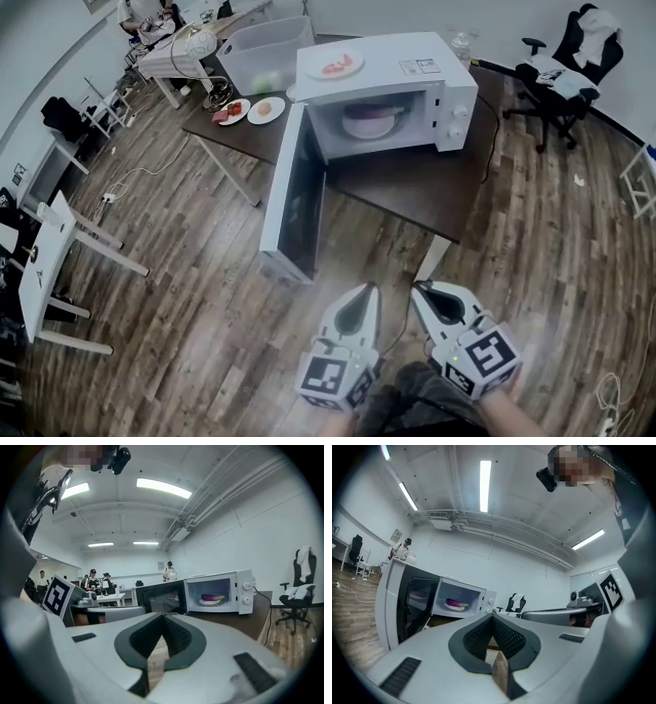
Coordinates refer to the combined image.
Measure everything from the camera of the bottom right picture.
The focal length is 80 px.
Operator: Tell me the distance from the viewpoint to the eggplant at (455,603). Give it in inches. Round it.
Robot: 20 inches.
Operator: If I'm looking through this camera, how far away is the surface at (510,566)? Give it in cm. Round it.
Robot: 273 centimeters.
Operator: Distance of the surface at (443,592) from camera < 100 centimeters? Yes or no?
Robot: Yes.
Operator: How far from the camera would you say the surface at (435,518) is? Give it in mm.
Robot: 2044 millimeters.
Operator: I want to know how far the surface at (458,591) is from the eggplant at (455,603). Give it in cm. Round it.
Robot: 19 centimeters.
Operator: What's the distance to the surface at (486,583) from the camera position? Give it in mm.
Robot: 2501 millimeters.
